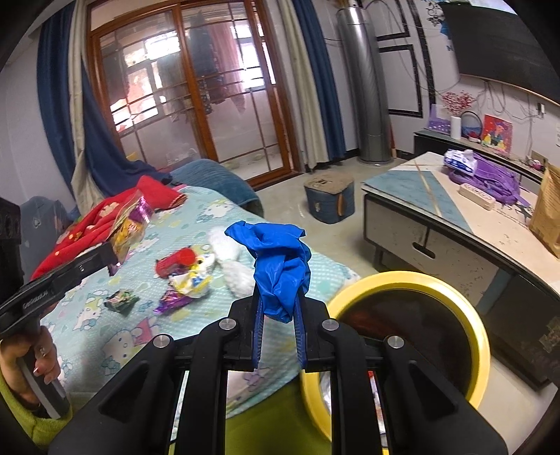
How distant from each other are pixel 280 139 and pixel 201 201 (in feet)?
5.819

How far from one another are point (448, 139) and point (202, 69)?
85.40 inches

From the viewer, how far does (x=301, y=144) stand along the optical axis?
2.045m

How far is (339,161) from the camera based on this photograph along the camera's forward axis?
2.249 m

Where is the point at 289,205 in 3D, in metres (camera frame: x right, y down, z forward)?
(0.092, -0.192, 1.681)

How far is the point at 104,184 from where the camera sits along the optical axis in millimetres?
1058

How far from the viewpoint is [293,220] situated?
4.888 ft

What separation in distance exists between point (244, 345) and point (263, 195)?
1931mm

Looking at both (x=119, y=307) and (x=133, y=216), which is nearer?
(x=133, y=216)

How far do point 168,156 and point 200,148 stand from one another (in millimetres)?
304

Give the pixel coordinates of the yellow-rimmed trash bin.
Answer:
[480, 329]

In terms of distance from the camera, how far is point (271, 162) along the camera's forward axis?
2195 mm

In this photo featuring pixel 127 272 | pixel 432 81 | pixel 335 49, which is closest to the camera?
pixel 127 272

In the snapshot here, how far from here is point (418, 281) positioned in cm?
26.6

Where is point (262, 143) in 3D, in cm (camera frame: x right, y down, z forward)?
(-15.8, -88.3, 206.2)

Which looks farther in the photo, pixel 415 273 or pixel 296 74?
pixel 296 74

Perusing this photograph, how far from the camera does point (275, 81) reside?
177.6cm

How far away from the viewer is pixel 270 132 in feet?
6.717

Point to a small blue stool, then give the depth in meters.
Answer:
(329, 201), 1.264 meters

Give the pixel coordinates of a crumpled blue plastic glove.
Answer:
(280,266)

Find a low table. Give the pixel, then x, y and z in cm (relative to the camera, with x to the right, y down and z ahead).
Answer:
(455,224), at (52.6, -1.6, 47.6)
